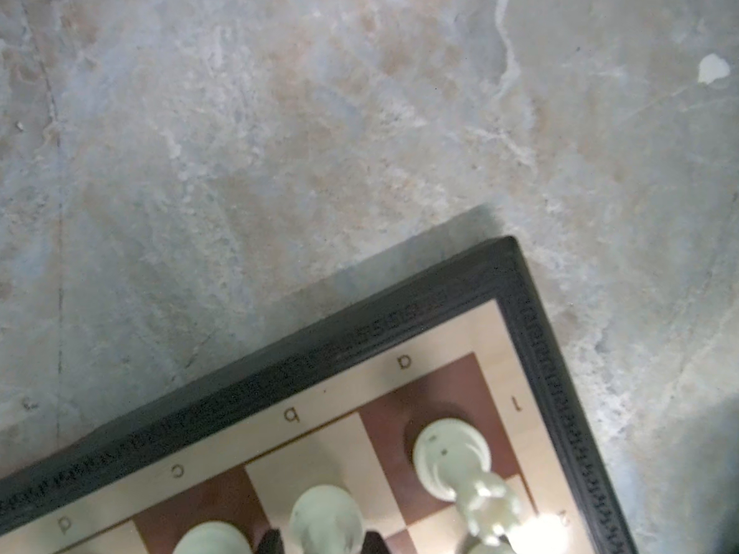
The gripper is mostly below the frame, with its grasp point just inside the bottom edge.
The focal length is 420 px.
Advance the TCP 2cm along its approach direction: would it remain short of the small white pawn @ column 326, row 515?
no

